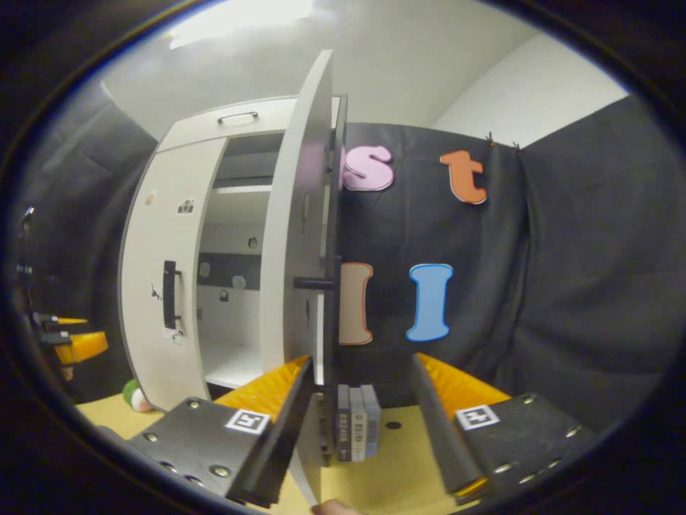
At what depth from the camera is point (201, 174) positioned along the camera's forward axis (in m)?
0.389

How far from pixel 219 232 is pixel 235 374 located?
48.4 cm

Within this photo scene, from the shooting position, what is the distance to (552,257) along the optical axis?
0.532m

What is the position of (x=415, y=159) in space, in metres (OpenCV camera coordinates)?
(0.262, -0.414, 0.752)

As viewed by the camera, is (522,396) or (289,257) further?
(289,257)

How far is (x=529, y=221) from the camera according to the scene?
25.40 inches

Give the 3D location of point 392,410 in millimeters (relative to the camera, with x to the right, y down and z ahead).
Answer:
(193, 718, 739)

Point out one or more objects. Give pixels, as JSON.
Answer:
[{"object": "table", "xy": [394, 472]}]

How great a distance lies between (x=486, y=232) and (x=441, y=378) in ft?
2.472

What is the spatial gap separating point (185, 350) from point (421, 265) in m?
0.696

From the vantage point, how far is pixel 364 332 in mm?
695

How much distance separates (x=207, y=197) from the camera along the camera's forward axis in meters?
0.392

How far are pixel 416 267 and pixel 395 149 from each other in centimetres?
51.2

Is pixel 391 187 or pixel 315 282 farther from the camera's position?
pixel 391 187

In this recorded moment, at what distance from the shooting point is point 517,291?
639 millimetres

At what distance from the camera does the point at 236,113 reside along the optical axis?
1.331ft

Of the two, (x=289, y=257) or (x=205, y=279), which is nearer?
(x=289, y=257)

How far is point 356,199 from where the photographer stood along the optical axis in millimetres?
741
